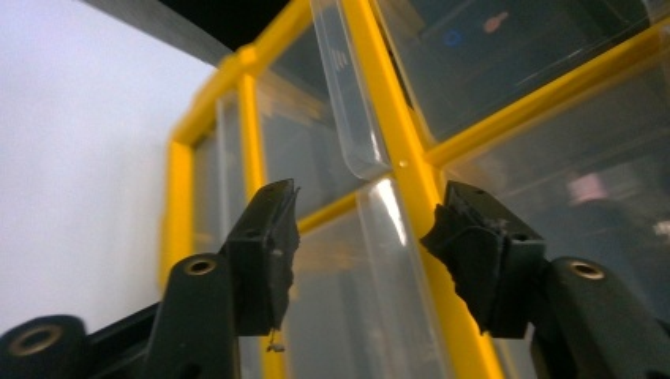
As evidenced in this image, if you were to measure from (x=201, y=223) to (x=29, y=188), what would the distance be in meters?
0.105

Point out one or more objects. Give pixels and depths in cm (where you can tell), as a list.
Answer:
- yellow frame bar (395, 166): 13.3 cm
- clear drawer lip (359, 135)

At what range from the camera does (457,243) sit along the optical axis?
83 millimetres

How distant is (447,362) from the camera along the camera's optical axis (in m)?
0.105

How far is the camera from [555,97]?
0.345 ft

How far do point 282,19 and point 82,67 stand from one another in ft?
0.591

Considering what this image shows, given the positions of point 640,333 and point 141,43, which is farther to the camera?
point 141,43

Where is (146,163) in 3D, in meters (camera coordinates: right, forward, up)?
(-0.152, 0.277, 0.022)

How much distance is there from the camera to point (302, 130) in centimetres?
18.8

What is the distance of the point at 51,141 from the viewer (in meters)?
0.235

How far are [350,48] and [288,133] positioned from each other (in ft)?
0.194

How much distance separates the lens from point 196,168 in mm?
273

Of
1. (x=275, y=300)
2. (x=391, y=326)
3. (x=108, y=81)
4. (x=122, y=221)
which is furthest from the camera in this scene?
(x=108, y=81)

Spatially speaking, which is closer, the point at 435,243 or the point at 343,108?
the point at 435,243

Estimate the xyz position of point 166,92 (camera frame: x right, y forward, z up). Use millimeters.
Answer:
(-157, 322, 92)

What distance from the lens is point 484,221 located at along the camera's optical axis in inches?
2.90

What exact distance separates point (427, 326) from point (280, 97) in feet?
0.501

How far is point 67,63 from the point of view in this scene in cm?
26.5
